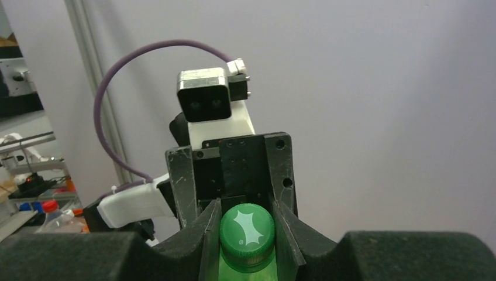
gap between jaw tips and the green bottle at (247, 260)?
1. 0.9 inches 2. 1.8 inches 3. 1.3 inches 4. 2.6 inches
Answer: 3
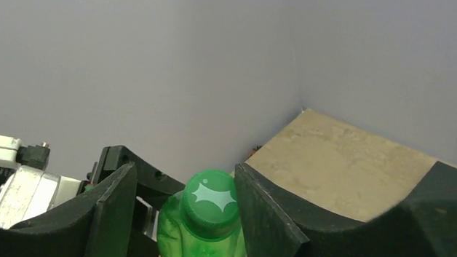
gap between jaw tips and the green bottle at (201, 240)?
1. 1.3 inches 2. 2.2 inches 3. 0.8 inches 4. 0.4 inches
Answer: 1
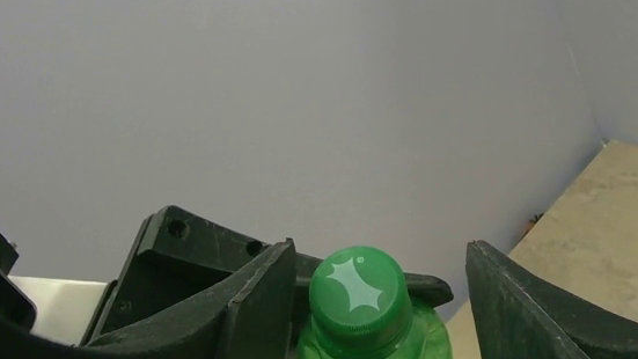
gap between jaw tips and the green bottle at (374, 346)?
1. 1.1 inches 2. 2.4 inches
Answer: 1
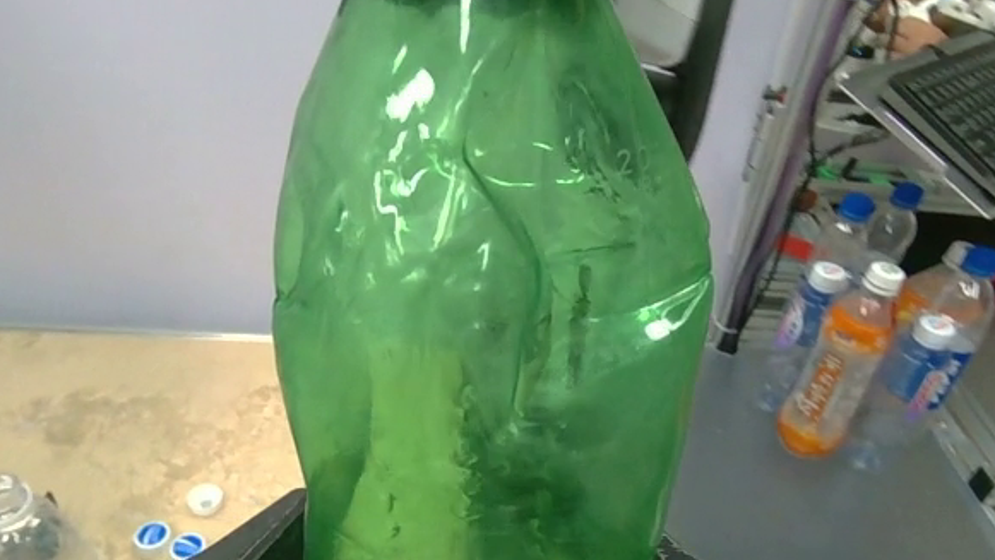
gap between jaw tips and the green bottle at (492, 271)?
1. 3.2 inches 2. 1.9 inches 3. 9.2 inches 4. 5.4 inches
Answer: 1
